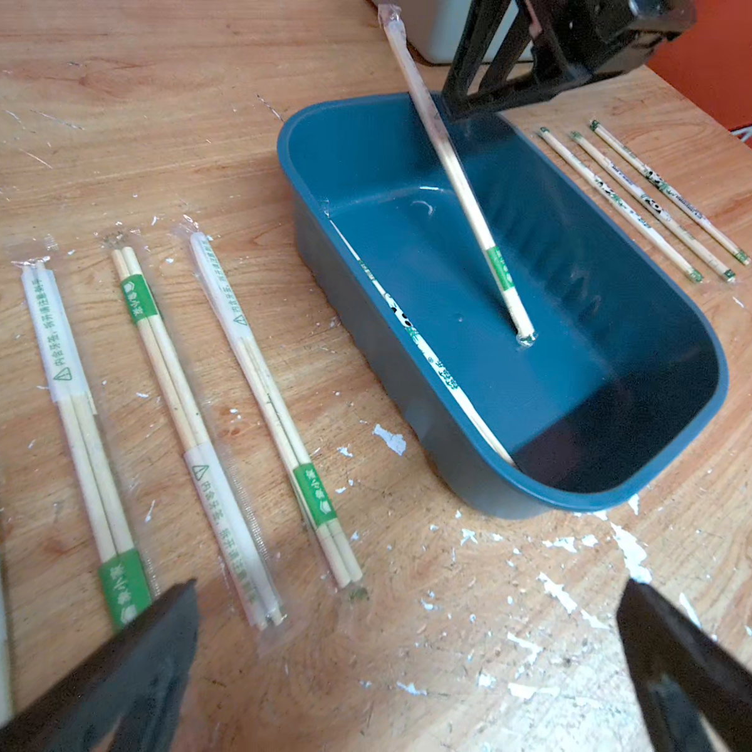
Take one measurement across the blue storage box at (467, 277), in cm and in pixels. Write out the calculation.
Physical span ≈ 24.4 cm
Edges: (314, 105), (648, 481)
Span in the image = √((648 − 314)² + (481 − 105)²) = 503 px
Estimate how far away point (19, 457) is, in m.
0.174
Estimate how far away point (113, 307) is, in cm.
21.7
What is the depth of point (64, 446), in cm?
18.0
